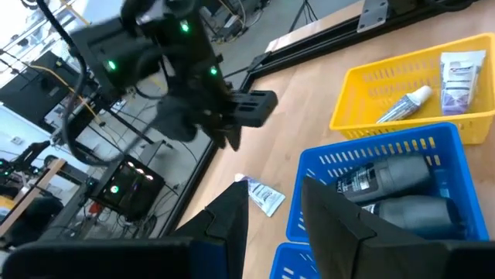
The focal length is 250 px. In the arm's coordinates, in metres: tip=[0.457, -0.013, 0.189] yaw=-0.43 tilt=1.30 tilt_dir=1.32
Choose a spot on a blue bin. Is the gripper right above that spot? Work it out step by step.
Blue bin: at (327, 161)
Where the gripper would land: below the picture
Gap right in the picture ≈ 0.003 m
Gap up in the picture ≈ 0.147 m
Picture right, in the arm's axes = (cos(yaw), sin(yaw)) = (cos(-0.43), sin(-0.43)) = (0.909, -0.417)
Picture up, in the arm's axes = (-sin(yaw), cos(yaw)) = (0.417, 0.909)
Move = gap right × picture right + gap up × picture up = 0.003 × (0.909, -0.417) + 0.147 × (0.417, 0.909) = (0.064, 0.132) m
New position = tip + move = (0.457, -0.013) + (0.064, 0.132) = (0.521, 0.119) m
Length of the move = √(0.064² + 0.132²) = 0.147 m
Lined up (within 0.02 m)? 0.147 ≥ 0.02, so no
